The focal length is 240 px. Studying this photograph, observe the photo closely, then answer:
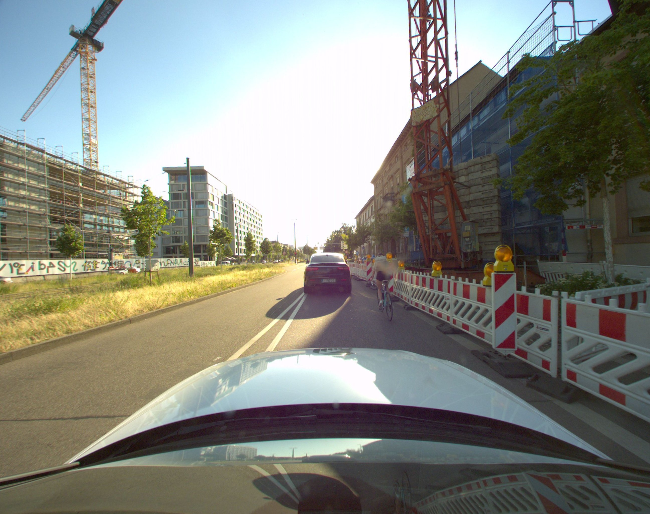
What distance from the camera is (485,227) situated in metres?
9.36

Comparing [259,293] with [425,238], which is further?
[259,293]

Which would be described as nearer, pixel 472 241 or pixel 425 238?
pixel 472 241

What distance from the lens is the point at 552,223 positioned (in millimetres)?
8583

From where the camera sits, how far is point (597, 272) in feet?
16.9

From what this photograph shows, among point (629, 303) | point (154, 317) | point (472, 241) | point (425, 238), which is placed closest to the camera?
point (629, 303)

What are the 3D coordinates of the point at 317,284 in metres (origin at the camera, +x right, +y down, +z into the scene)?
(-0.29, 1.05, 9.52)

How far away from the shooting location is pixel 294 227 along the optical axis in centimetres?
6762

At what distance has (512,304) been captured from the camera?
132 inches

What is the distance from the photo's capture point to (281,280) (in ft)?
56.2

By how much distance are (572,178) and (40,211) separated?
206 feet

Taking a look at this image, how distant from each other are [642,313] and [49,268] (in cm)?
5316

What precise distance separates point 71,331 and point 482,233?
12.5m

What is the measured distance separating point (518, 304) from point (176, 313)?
308 inches

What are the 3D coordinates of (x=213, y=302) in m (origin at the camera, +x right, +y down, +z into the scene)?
(-3.94, 1.59, 8.72)

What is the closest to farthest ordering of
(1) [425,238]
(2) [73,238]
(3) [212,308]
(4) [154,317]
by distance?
(4) [154,317] → (3) [212,308] → (1) [425,238] → (2) [73,238]

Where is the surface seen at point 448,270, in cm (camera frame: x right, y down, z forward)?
(396, 44, 772)

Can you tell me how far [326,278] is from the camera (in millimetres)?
9408

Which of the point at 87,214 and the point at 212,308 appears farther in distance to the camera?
the point at 87,214

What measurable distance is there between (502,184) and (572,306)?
4.69 metres

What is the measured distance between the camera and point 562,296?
2.71m

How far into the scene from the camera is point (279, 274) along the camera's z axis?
841 inches

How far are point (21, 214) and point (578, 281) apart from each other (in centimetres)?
6170
